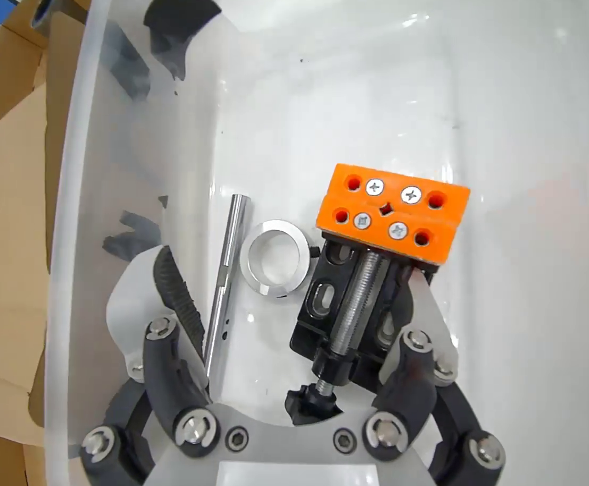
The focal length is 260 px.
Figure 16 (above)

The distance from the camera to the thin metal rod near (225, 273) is 7.1 in.
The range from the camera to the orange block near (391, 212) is 4.5 in.
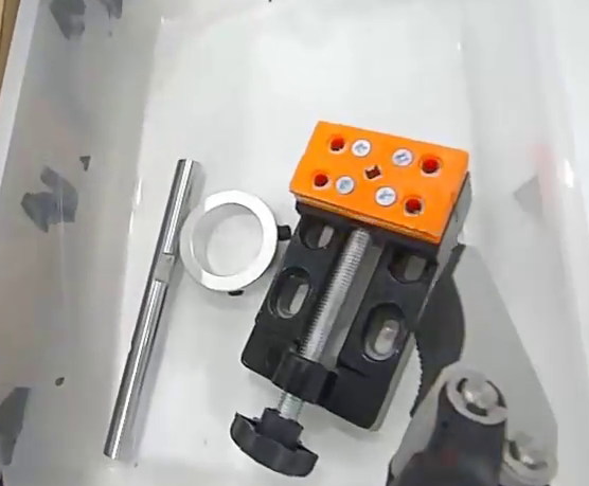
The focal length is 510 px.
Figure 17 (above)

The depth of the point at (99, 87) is 10.0 in.
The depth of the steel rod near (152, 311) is 9.6 in.
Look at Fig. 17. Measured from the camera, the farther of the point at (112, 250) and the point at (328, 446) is the point at (112, 250).
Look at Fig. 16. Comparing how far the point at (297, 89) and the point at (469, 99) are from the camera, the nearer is the point at (469, 99).
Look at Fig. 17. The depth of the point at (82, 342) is 9.2 in.
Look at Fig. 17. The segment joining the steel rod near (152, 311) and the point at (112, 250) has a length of 1.6 in.
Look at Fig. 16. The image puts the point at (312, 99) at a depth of 7.2 in.
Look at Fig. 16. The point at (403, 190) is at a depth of 4.4 in.
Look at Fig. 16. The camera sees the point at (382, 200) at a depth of 4.5 in.
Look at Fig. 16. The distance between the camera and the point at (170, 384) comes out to 2.7 in.
